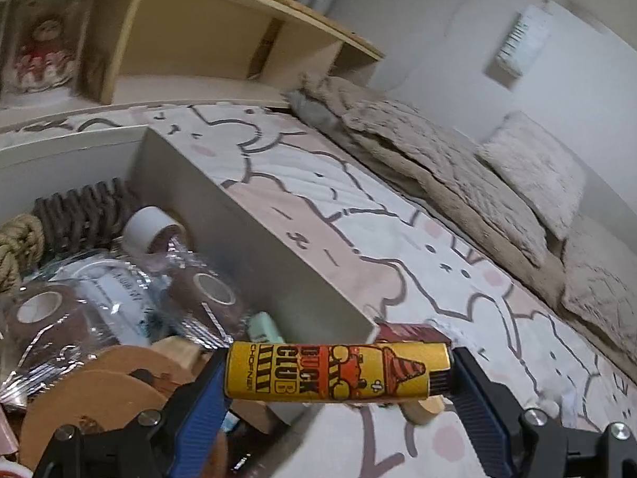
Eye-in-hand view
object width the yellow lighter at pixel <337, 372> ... 0.020 meters.
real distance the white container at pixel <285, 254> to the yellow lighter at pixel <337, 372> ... 0.127 meters.
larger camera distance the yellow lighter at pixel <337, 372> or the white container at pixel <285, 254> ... The white container.
